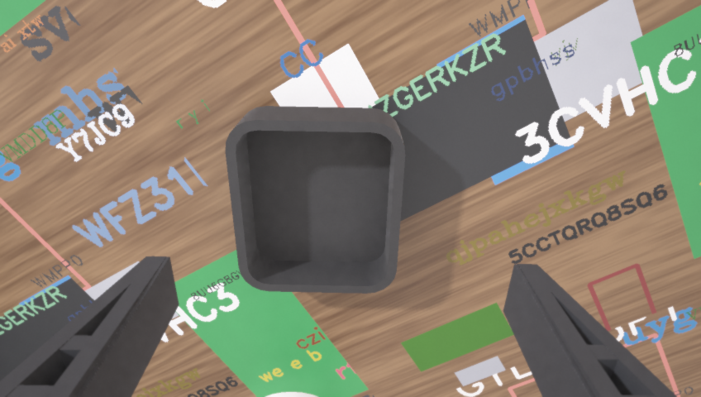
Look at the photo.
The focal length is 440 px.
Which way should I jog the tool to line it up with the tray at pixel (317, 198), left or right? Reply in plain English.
Relative to the end effector, the tray falls on the left.

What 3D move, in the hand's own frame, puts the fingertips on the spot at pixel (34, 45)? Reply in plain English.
The arm brings its fingertips to the spot at pixel (34, 45) by translating the gripper 16.5 cm to the left, 3.6 cm up and 15.6 cm forward.

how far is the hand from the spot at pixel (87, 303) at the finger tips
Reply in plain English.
The separation between the fingertips and the spot at pixel (87, 303) measures 27.4 cm.

